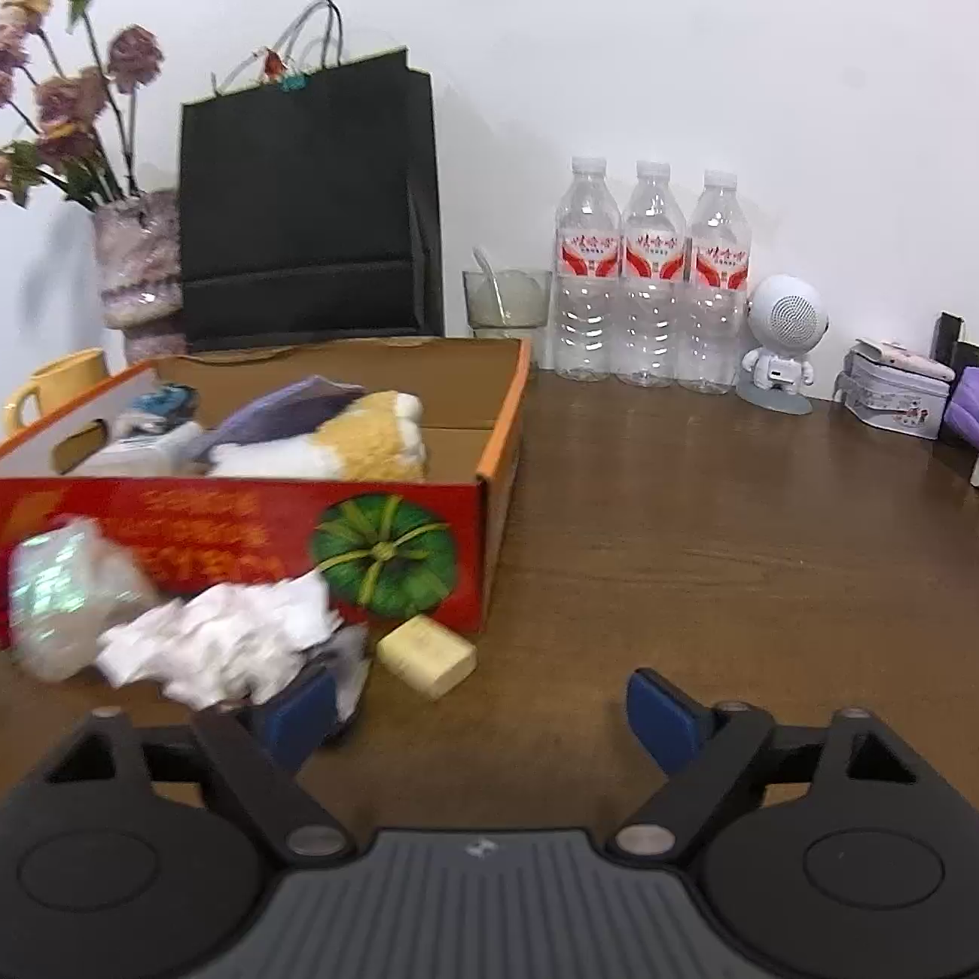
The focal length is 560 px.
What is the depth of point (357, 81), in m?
0.359
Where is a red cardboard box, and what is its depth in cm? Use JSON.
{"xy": [242, 520], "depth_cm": 21.4}
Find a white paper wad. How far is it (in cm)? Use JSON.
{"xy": [227, 641], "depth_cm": 19.1}
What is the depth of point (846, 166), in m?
0.396
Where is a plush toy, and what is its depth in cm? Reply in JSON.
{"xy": [362, 445], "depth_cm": 27.2}
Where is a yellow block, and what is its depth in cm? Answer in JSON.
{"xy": [426, 656], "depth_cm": 20.8}
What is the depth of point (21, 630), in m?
0.171
